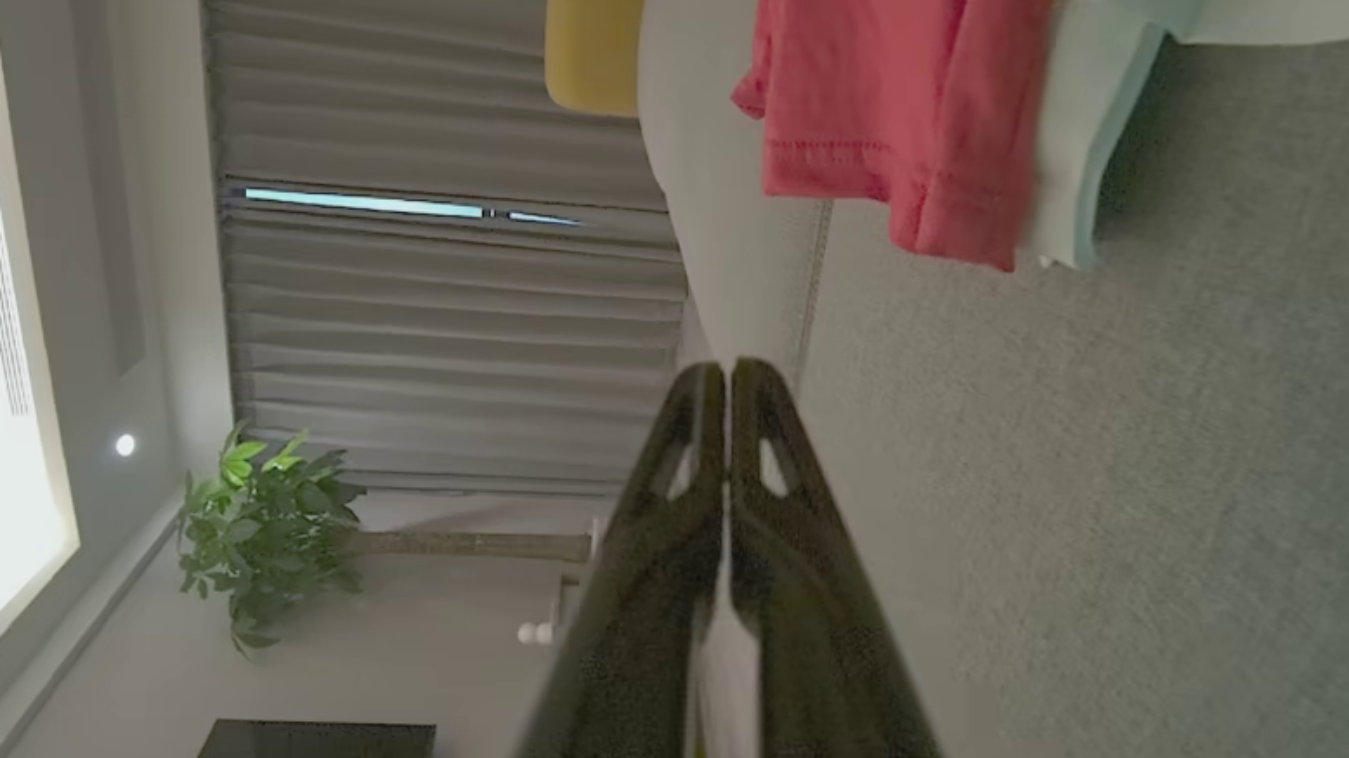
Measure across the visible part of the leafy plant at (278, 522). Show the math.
Real span ≈ 77.2 cm
Opposite edges: (202, 597), (339, 464)
Apparent span = sqrt((339 - 202)^2 + (597 - 464)^2) = 191 px
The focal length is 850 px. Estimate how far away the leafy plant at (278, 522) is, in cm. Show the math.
Distance from the camera = focal length * real span / apparent span = 850 * 77.2 / 191 = 343.6 cm
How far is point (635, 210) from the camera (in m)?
3.864
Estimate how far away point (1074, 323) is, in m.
0.195
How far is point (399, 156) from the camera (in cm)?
368.4
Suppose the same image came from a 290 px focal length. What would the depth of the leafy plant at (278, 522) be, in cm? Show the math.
Distance from the camera = focal length * real span / apparent span = 290 * 77.2 / 191 = 117.2 cm
